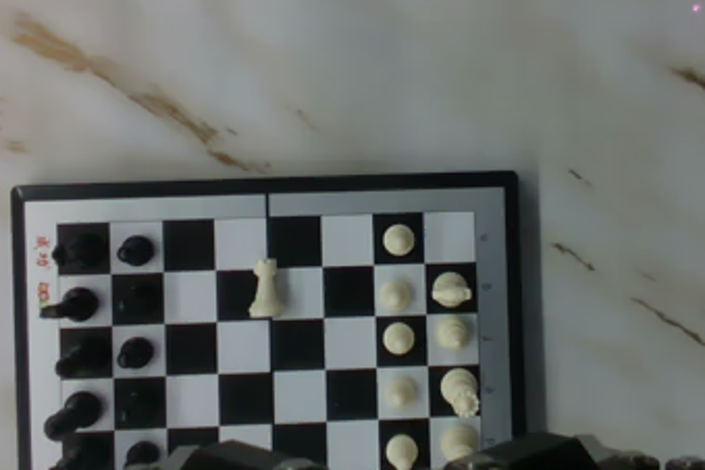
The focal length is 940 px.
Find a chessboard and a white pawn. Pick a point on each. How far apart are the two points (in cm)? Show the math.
Chessboard: at (159, 371), depth ≈ 39.6 cm
White pawn: at (265, 306), depth ≈ 39.3 cm
Offset across the image ≈ 5.3 cm
Depth offset = 39.6 − 39.3 = 0.3 cm
Distance = √(offset across the image² + depth offset²) = √(5.3² + 0.3²) = 5.3 cm
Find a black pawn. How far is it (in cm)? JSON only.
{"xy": [136, 252], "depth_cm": 39.0}
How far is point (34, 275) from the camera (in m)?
0.40
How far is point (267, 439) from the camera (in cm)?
39.6
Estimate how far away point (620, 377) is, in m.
0.41
